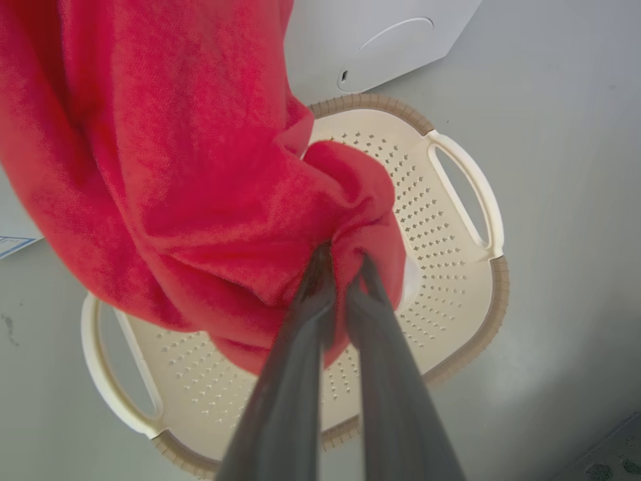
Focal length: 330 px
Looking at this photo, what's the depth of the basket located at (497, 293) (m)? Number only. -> 0.28
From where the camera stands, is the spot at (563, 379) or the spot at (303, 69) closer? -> spot at (303, 69)
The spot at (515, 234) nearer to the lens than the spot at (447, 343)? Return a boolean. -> False
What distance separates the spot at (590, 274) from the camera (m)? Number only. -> 0.42
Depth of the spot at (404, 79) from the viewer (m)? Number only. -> 0.44
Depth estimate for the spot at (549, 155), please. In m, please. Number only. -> 0.43
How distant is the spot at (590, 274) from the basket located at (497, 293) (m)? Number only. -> 0.26
